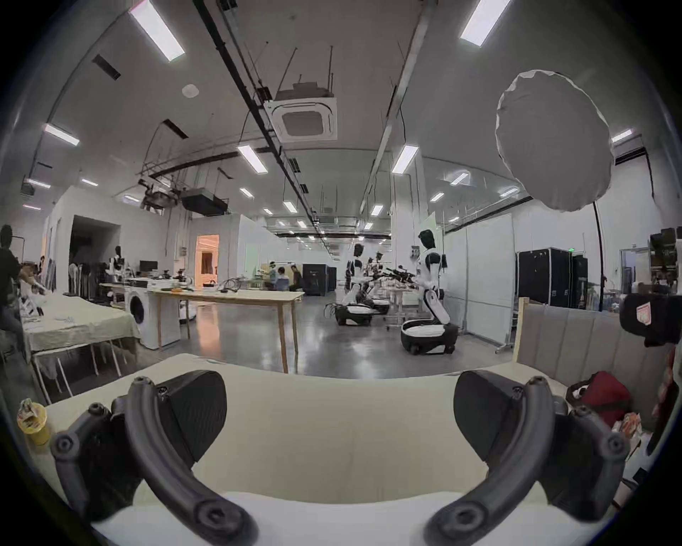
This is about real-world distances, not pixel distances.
Operator: Please give distance of pixel 320,109 from pixel 365,316.
Robot: 3.50 meters
Operator: How far is pixel 301,102 located from pixel 229,211?
Robot: 6.46 meters
Operator: Pixel 488,159 vs pixel 365,316: is the first one nearer the camera?
Robot: no
Operator: Tell me how much more distant pixel 207,117 is than pixel 301,102.
Robot: 1.52 meters
